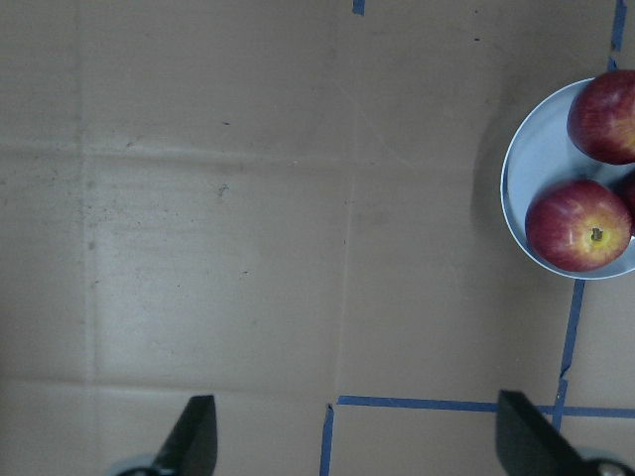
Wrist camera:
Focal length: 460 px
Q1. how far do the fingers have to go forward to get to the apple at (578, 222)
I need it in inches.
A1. approximately 8.7in

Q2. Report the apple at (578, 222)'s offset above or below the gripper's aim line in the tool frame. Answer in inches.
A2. up by 1.9in

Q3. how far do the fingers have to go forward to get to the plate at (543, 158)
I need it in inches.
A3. approximately 11.0in

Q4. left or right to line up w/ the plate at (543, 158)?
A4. right

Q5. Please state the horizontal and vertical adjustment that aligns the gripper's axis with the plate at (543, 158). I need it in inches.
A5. right by 7.6in / up by 4.1in

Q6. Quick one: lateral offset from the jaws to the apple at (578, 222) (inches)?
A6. right by 7.7in

